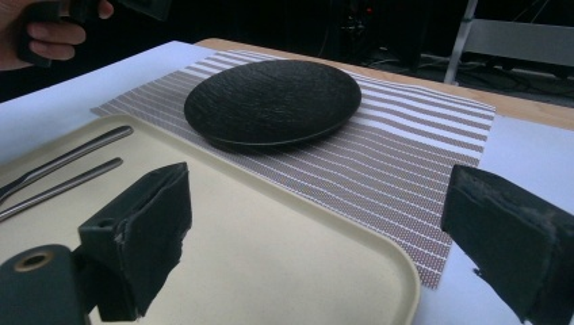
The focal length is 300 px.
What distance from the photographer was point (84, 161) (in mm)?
305

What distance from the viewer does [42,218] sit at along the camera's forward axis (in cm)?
24.8

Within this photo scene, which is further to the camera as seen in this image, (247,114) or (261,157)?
(247,114)

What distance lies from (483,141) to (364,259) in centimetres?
19.5

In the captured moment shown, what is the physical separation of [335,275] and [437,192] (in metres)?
0.119

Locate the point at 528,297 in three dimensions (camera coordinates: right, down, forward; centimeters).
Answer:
(5.1, 2.9, 6.2)

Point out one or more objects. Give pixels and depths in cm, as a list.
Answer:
- cream tray (271, 270): 19.9 cm
- brown-and-white striped placemat (406, 156): 28.5 cm
- knife (68, 157): 30.5 cm
- fork (61, 186): 27.5 cm

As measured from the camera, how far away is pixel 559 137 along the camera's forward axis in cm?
29.4

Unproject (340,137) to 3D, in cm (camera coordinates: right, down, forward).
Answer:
(5.8, -2.6, 31.4)

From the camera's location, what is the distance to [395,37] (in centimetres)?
171.4

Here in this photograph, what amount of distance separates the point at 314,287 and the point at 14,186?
0.294 meters

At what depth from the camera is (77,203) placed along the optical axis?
0.260m

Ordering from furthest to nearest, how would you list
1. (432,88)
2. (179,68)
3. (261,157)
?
(179,68) > (432,88) > (261,157)

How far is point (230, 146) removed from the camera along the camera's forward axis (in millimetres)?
311

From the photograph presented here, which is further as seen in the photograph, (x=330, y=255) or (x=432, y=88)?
(x=432, y=88)

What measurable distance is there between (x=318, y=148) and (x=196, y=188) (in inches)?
4.94

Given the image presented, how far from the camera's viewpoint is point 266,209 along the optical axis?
0.241 metres

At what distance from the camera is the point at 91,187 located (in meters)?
0.275
